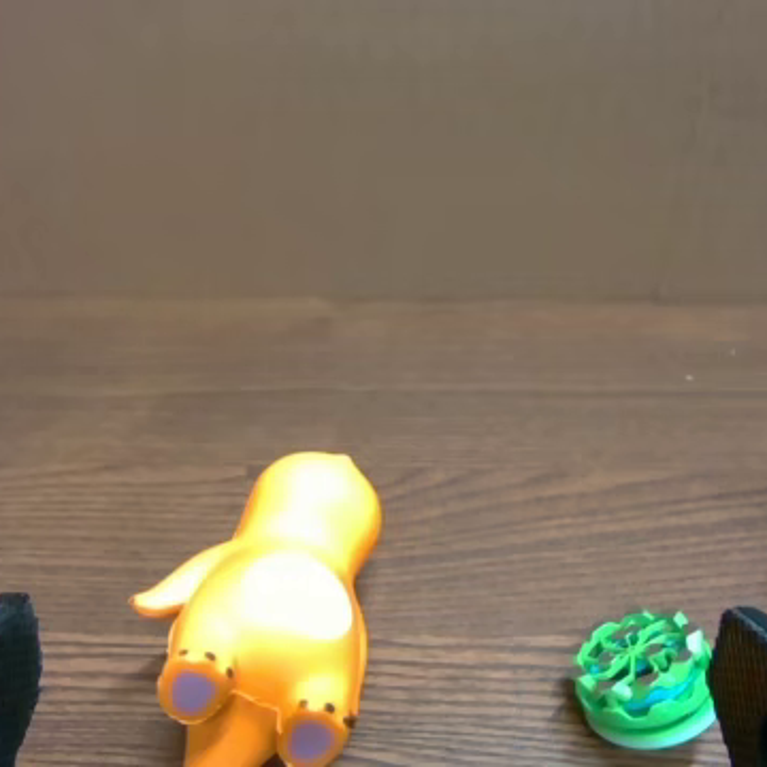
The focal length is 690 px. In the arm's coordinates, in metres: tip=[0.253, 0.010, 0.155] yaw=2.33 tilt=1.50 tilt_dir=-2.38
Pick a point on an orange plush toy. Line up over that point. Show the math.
Orange plush toy: at (260, 680)
Going straight down, the gripper lands: below the picture
Offset right in the picture ≈ -0.035 m
Offset up in the picture ≈ 0.071 m
Picture right, in the arm's axes = (cos(yaw), sin(yaw)) = (cos(2.33), sin(2.33)) = (-0.688, 0.725)
Picture up, in the arm's axes = (-sin(yaw), cos(yaw)) = (-0.725, -0.688)
Move = offset right * picture right + offset up * picture up = -0.035 * (-0.688, 0.725) + 0.071 * (-0.725, -0.688) = (-0.027, -0.074) m
New position = tip + move = (0.253, 0.010) + (-0.027, -0.074) = (0.226, -0.064) m
Distance to move = sqrt((-0.027)^2 + (-0.074)^2) = 0.079 m
Lined up before the move (within 0.02 m)? 0.079 >= 0.02, so no
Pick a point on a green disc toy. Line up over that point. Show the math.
Green disc toy: at (644, 657)
Going straight down, the gripper lands: below the picture
Offset right in the picture ≈ 0.096 m
Offset up in the picture ≈ 0.100 m
Picture right, in the arm's axes = (cos(yaw), sin(yaw)) = (cos(2.33), sin(2.33)) = (-0.688, 0.725)
Picture up, in the arm's axes = (-sin(yaw), cos(yaw)) = (-0.725, -0.688)
Move = offset right * picture right + offset up * picture up = 0.096 * (-0.688, 0.725) + 0.100 * (-0.725, -0.688) = (-0.139, 0.001) m
New position = tip + move = (0.253, 0.010) + (-0.139, 0.001) = (0.114, 0.011) m
Distance to move = sqrt((-0.139)^2 + 0.001^2) = 0.139 m
Lined up before the move (within 0.02 m)? 0.139 >= 0.02, so no
